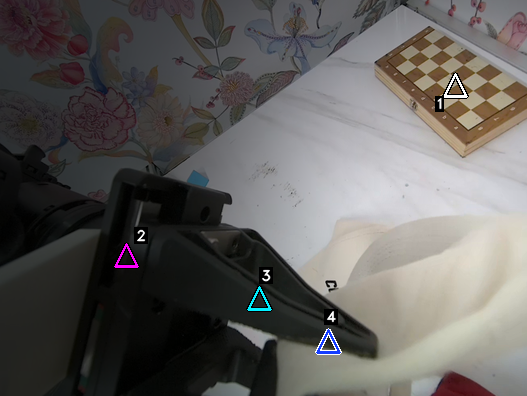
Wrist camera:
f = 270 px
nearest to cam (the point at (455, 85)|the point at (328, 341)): point at (328, 341)
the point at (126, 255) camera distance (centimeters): 9.2
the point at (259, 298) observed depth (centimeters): 8.3
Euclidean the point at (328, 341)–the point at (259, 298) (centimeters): 2.5
